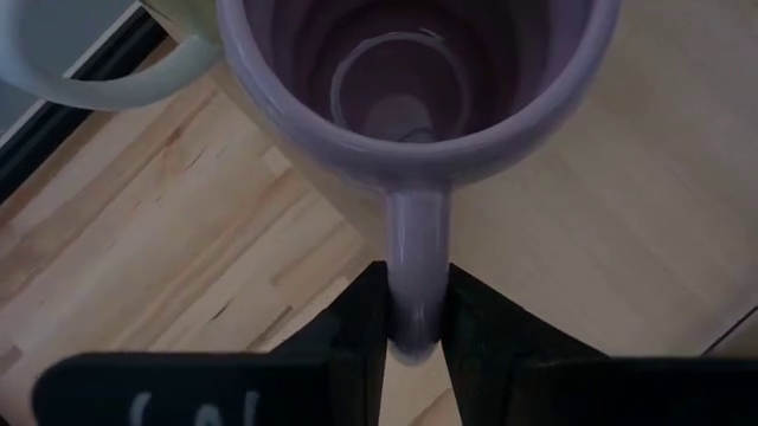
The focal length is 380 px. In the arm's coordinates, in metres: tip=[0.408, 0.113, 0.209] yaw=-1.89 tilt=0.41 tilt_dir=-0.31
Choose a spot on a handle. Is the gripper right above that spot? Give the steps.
Handle: at (417, 205)
Where the gripper would land: (417, 284)
Error right in the picture ≈ -0.002 m
Error up in the picture ≈ 0.019 m
Picture right, in the arm's axes = (cos(yaw), sin(yaw)) = (cos(-1.89), sin(-1.89)) = (-0.314, -0.949)
Picture up, in the arm's axes = (-sin(yaw), cos(yaw)) = (0.949, -0.314)
Move = error right × picture right + error up × picture up = -0.002 × (-0.314, -0.949) + 0.019 × (0.949, -0.314) = (0.019, -0.004) m
Goal = tip + move = (0.408, 0.113) + (0.019, -0.004) = (0.427, 0.109) m
Distance to move = √(0.019² + (-0.004)²) = 0.019 m
Lined up (within 0.02 m)? 0.019 < 0.02, so yes
